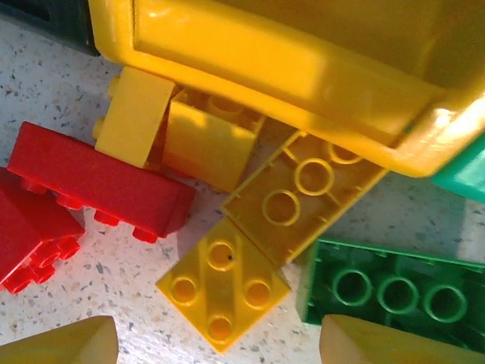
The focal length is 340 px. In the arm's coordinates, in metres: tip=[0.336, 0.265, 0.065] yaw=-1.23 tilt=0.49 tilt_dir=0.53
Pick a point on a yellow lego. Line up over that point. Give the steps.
Yellow lego: pixel (224, 285)
Where the gripper would land: (221, 319)
Gap right in the image ≈ 0.001 m
Gap up in the image ≈ 0.010 m
Image right, in the arm's axes = (cos(yaw), sin(yaw)) = (cos(-1.23), sin(-1.23)) = (0.334, -0.942)
Image up, in the arm's axes = (-sin(yaw), cos(yaw)) = (0.942, 0.334)
Move = gap right × image right + gap up × image up = 0.001 × (0.334, -0.942) + 0.010 × (0.942, 0.334) = (0.010, 0.002) m
Target = tip + move = (0.336, 0.265) + (0.010, 0.002) = (0.346, 0.267) m
Distance to move = √(0.010² + 0.002²) = 0.010 m
Lined up already (within 0.02 m)? 0.010 < 0.02, so yes
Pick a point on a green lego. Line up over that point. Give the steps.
Green lego: pixel (430, 296)
Where the gripper would land: (221, 319)
Gap right in the image ≈ 0.072 m
Gap up in the image ≈ 0.003 m
Image right, in the arm's axes = (cos(yaw), sin(yaw)) = (cos(-1.23), sin(-1.23)) = (0.334, -0.942)
Image up, in the arm's axes = (-sin(yaw), cos(yaw)) = (0.942, 0.334)
Move = gap right × image right + gap up × image up = 0.072 × (0.334, -0.942) + 0.003 × (0.942, 0.334) = (0.027, -0.067) m
Target = tip + move = (0.336, 0.265) + (0.027, -0.067) = (0.363, 0.198) m
Distance to move = √(0.027² + (-0.067)²) = 0.072 m
Lined up already (within 0.02 m)? 0.072 ≥ 0.02, so no
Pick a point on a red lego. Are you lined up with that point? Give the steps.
Red lego: pixel (8, 232)
Where the gripper would land: (221, 319)
Gap right in the image ≈ -0.079 m
Gap up in the image ≈ 0.027 m
Image right, in the arm's axes = (cos(yaw), sin(yaw)) = (cos(-1.23), sin(-1.23)) = (0.334, -0.942)
Image up, in the arm's axes = (-sin(yaw), cos(yaw)) = (0.942, 0.334)
Move = gap right × image right + gap up × image up = -0.079 × (0.334, -0.942) + 0.027 × (0.942, 0.334) = (-0.001, 0.083) m
Target = tip + move = (0.336, 0.265) + (-0.001, 0.083) = (0.335, 0.348) m
Distance to move = √((-0.001)² + 0.083²) = 0.083 m
Lined up (within 0.02 m)? 0.083 ≥ 0.02, so no
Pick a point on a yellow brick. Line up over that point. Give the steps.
Yellow brick: pixel (140, 94)
Where the gripper would land: (221, 319)
Gap right in the image ≈ -0.028 m
Gap up in the image ≈ 0.074 m
Image right, in the arm's axes = (cos(yaw), sin(yaw)) = (cos(-1.23), sin(-1.23)) = (0.334, -0.942)
Image up, in the arm's axes = (-sin(yaw), cos(yaw)) = (0.942, 0.334)
Move = gap right × image right + gap up × image up = -0.028 × (0.334, -0.942) + 0.074 × (0.942, 0.334) = (0.060, 0.051) m
Target = tip + move = (0.336, 0.265) + (0.060, 0.051) = (0.396, 0.316) m
Distance to move = √(0.060² + 0.051²) = 0.079 m
Lined up already (within 0.02 m)? 0.079 ≥ 0.02, so no
